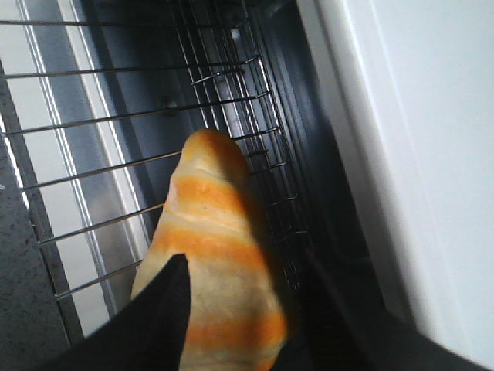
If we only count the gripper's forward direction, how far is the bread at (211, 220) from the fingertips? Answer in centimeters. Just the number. 5.4
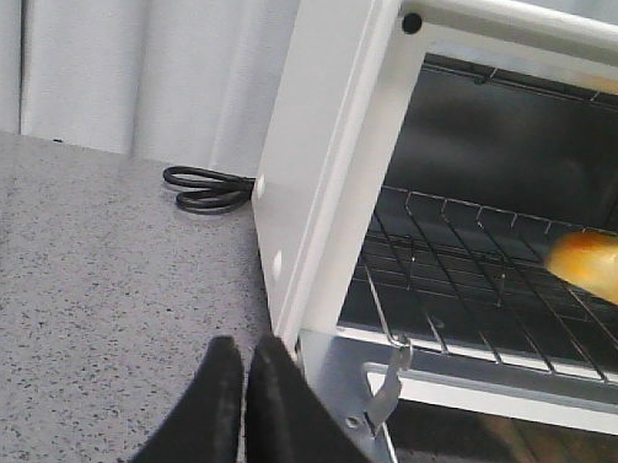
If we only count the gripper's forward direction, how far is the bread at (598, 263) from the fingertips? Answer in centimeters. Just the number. 17.3
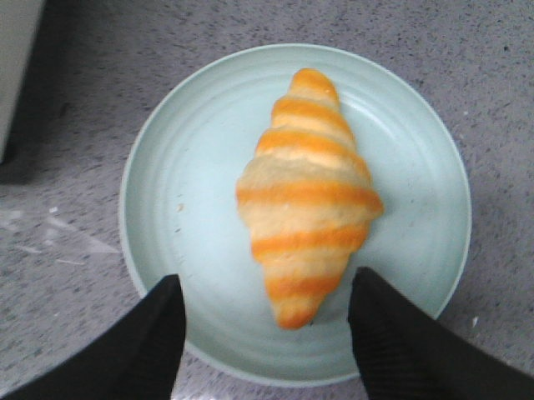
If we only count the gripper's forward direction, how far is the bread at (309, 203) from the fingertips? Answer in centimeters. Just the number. 10.2
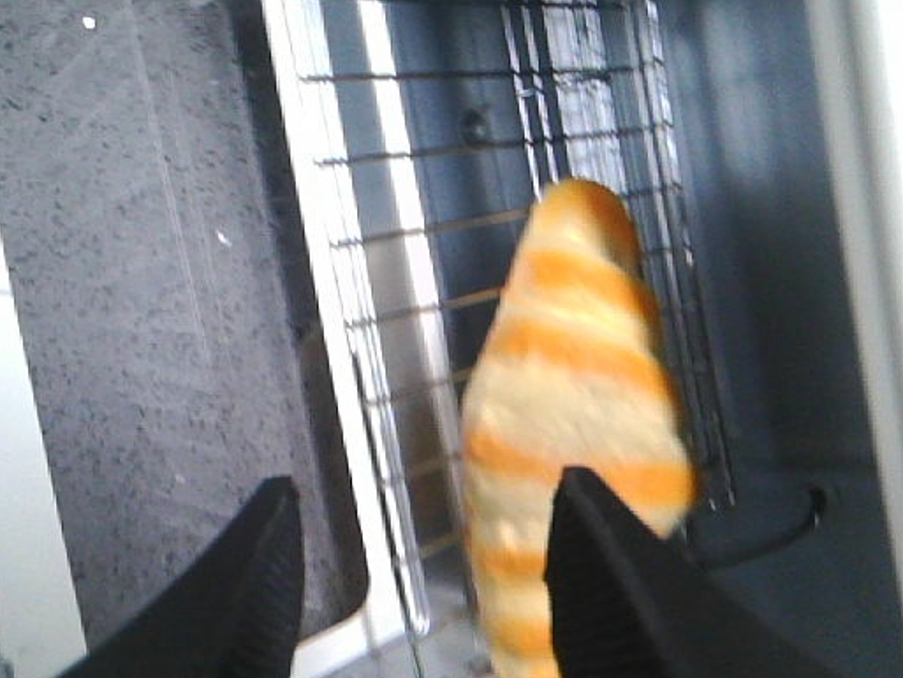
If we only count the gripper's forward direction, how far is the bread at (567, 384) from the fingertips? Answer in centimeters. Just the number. 11.9
